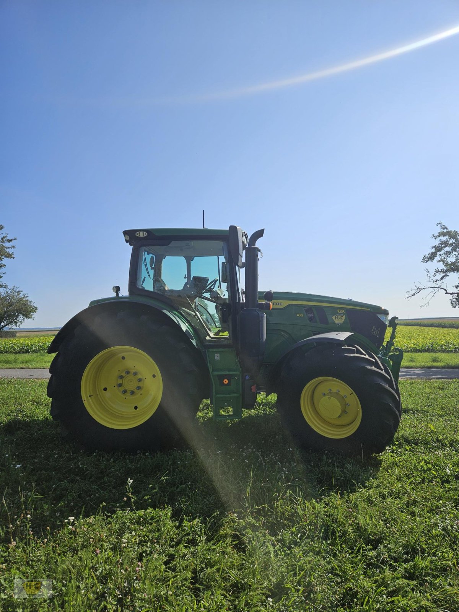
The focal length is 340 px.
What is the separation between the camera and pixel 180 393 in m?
3.16

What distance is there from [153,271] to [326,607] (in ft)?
10.6

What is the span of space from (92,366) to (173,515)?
1579 mm

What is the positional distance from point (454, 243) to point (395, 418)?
23898 millimetres

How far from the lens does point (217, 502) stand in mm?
2465

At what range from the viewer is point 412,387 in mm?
7035

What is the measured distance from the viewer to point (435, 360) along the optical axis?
42.9 ft

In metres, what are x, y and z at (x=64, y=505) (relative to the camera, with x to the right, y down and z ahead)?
(-1.15, 1.39, 2.34)

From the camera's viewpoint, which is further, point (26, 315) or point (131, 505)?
point (26, 315)

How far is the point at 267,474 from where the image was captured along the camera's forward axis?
9.41 ft

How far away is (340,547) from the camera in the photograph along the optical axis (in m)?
2.06

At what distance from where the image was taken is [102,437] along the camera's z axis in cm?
315

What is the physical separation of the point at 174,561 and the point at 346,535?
1.08 meters

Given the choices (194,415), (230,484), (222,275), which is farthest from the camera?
(222,275)

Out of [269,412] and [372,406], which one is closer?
[372,406]

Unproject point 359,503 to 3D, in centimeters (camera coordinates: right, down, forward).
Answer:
(94, 143, 243)

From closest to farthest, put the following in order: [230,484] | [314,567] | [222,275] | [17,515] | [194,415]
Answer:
1. [314,567]
2. [17,515]
3. [230,484]
4. [194,415]
5. [222,275]

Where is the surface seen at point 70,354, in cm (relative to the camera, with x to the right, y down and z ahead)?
(-151, 46, 320)

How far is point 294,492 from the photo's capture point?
8.64ft

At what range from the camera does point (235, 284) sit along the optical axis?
373 centimetres

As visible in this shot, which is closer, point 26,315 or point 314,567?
point 314,567

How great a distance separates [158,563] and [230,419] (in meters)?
1.64

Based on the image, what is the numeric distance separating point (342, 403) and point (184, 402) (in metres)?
1.53
